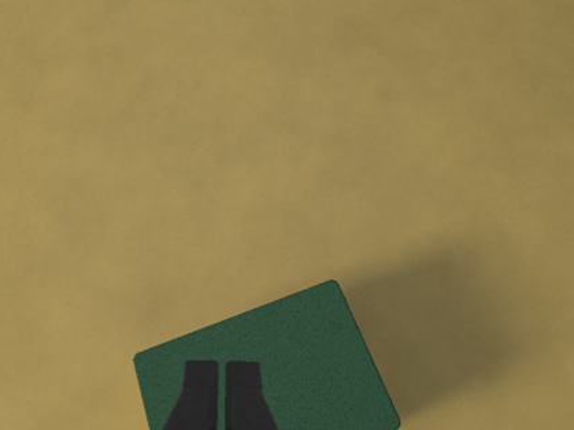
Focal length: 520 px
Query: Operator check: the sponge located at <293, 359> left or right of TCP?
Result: Hmm, right.
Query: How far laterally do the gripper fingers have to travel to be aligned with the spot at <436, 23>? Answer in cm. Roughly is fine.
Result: Maybe 15cm to the right.
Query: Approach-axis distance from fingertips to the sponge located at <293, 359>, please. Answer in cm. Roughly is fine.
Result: The sponge located at <293, 359>: 10cm.
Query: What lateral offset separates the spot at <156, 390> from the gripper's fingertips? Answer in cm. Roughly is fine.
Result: Looks like 3cm to the left.
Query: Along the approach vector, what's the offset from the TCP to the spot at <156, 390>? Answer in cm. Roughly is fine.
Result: Looks like 10cm.
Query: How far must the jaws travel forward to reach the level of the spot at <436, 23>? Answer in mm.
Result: 267mm forward.
